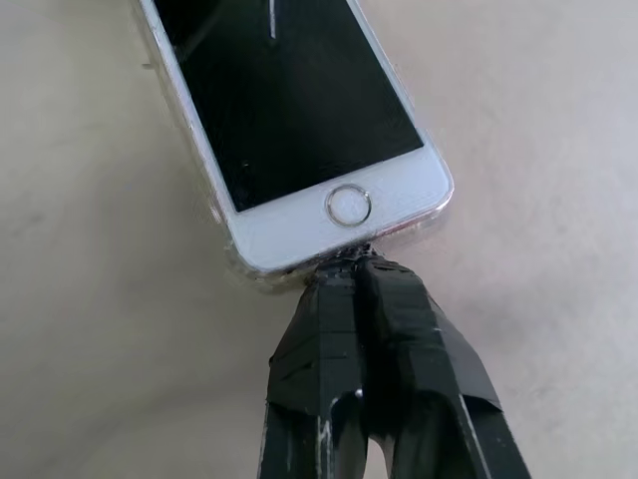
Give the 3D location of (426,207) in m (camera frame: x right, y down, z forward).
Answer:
(0.029, -0.008, 0.101)

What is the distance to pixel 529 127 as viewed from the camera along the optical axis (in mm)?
128

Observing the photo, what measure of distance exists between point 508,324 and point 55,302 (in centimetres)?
11.8

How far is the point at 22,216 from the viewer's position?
0.327 feet

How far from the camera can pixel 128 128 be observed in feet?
0.35

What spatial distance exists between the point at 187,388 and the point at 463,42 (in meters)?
0.14

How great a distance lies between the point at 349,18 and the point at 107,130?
0.248 feet

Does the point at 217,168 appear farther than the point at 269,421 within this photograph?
Yes

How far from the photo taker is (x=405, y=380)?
5.8 centimetres

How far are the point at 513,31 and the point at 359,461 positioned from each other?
147 mm

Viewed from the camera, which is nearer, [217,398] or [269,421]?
[269,421]

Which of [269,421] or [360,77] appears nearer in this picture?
[269,421]

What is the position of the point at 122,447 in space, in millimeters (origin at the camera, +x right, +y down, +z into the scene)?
(-43, 47, 88)

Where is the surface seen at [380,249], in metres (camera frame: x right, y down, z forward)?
(0.018, 0.003, 0.109)

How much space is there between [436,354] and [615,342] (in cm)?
8.4

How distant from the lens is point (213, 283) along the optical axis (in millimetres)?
99

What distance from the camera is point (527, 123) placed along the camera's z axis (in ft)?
0.42

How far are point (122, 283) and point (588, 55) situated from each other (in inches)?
6.73

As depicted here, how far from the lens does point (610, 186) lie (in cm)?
12.5

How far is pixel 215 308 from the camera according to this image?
0.10 m

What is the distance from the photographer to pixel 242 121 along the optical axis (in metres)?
0.10
